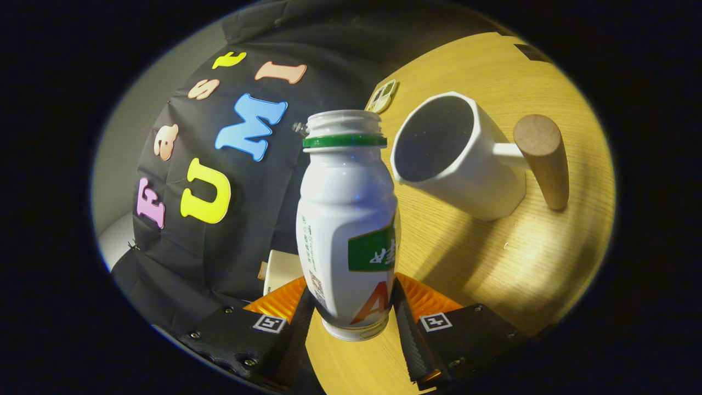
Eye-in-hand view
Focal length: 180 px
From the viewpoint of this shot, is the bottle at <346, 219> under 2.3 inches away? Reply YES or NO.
NO
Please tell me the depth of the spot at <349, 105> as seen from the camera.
31.4 inches from the camera.
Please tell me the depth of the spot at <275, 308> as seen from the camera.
3.1 inches or so.
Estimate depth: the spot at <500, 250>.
It's about 4.3 inches away.
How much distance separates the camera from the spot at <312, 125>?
Maybe 3.2 inches.
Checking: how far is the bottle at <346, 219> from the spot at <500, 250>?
Approximately 5.7 inches.
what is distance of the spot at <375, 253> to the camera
Estimated at 3.2 inches.
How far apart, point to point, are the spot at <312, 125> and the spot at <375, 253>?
Straight line: 3.1 inches.
